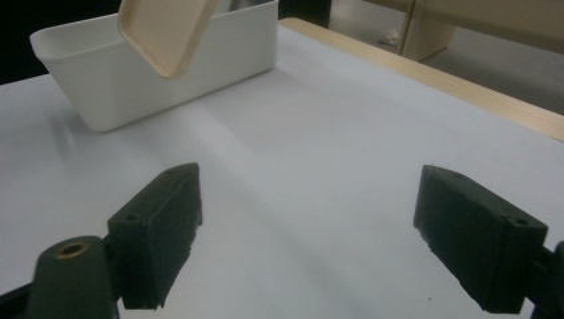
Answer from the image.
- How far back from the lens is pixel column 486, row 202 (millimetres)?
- About 66 millimetres.
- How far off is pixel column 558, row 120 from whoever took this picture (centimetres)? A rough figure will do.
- Estimated at 35 centimetres.
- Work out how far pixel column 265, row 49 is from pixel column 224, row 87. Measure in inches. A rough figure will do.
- 3 inches
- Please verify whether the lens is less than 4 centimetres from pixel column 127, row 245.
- No.
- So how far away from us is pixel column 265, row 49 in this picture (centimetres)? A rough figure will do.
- Depth: 40 centimetres.
